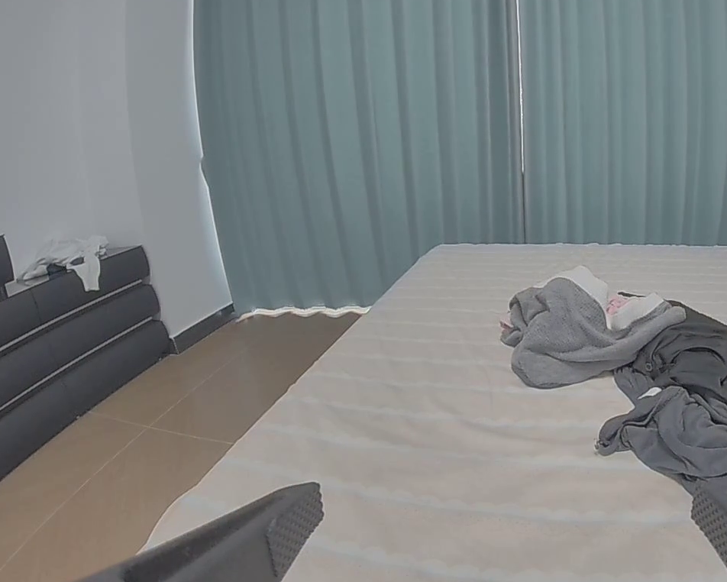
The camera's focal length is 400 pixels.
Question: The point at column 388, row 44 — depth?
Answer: ~1.64 metres

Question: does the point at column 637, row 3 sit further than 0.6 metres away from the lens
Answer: yes

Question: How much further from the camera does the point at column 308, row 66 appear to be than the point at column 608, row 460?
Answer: ~1.45 metres

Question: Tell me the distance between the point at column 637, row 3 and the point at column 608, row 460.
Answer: ~1.83 metres

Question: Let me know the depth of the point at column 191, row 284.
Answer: ~2.14 metres

